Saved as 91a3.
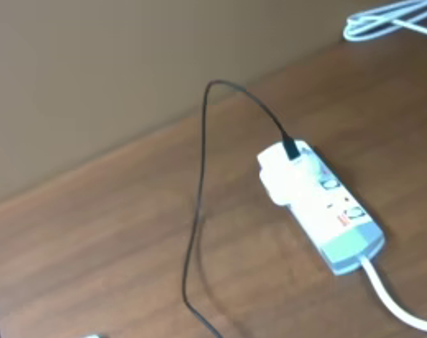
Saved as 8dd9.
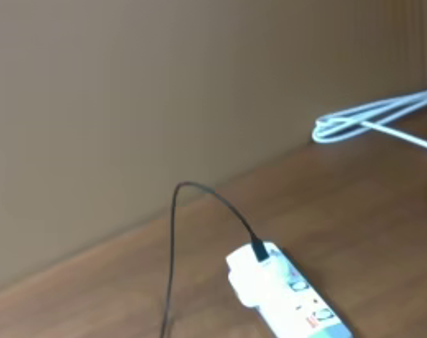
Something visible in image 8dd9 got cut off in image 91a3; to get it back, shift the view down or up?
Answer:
Up
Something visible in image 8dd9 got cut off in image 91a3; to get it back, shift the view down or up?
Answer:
Up
